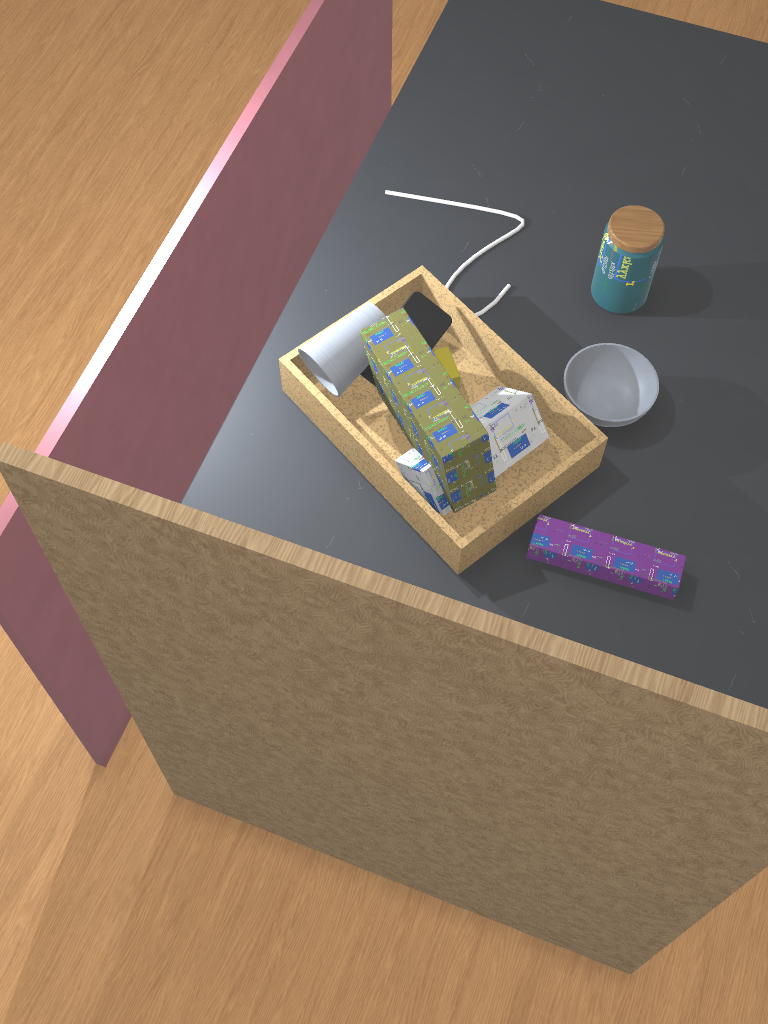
i need the depth for the box at pixel x=430, y=409
(A) 3.2 m
(B) 2.2 m
(C) 1.5 m
=> C
Depth of the jar at pixel x=627, y=259 from the viewer?
(A) 0.8 m
(B) 1.7 m
(C) 3.6 m
(D) 7.5 m
=> B
Say how much deeper pixel x=455, y=248 sits than pixel x=412, y=457.
(A) 0.3 m
(B) 0.5 m
=> A
What's the as-the-crow-flies distance from the box at pixel x=430, y=409 to the jar at pixel x=627, y=259?
(A) 0.8 m
(B) 1.7 m
(C) 3.3 m
(D) 0.4 m
=> D
